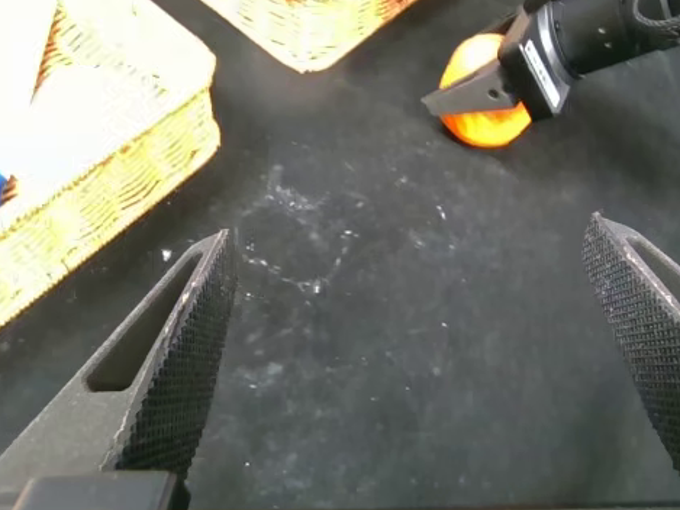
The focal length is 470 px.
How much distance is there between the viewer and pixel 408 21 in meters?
0.41

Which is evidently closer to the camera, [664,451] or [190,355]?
[190,355]

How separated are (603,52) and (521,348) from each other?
180 millimetres

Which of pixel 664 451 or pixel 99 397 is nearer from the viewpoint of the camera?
pixel 99 397

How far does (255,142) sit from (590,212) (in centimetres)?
25.3

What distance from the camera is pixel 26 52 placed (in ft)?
1.07

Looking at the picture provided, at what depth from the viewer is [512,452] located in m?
0.26

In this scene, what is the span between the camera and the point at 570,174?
1.166 ft

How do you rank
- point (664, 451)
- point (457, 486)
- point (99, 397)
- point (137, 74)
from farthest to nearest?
point (137, 74), point (664, 451), point (457, 486), point (99, 397)

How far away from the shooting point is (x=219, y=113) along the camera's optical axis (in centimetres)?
33.8

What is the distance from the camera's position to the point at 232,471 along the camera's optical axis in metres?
0.24

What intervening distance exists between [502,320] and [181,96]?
231mm

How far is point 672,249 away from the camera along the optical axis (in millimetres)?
336

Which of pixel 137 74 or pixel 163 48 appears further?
pixel 137 74

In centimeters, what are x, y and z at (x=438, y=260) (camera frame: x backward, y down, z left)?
(-30.8, 0.3, -6.6)

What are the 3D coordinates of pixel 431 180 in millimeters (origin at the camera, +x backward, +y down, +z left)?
(-336, -54, -67)

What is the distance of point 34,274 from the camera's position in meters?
0.25

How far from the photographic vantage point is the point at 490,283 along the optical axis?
0.30 m

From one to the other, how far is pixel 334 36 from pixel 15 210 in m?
0.24

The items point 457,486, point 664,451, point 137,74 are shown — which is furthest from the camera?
point 137,74

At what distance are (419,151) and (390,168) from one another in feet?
0.10

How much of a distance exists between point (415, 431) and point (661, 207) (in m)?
0.27

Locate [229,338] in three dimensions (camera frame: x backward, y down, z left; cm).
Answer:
(-27.0, 4.7, 6.2)
